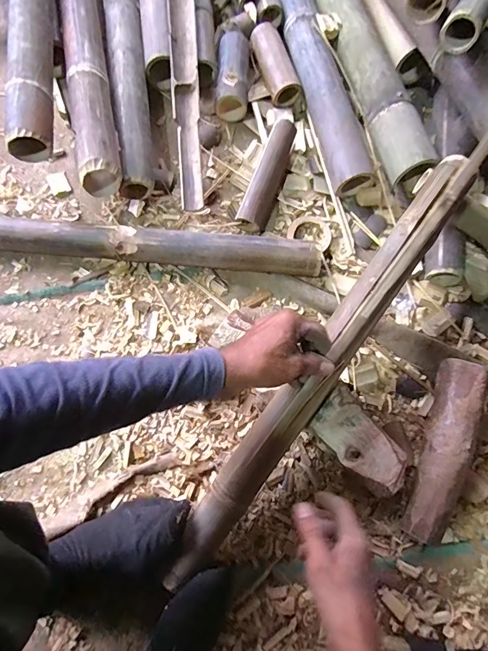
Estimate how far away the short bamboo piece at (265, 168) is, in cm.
65.1
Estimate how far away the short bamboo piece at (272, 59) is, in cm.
71.4
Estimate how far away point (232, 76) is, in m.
0.67
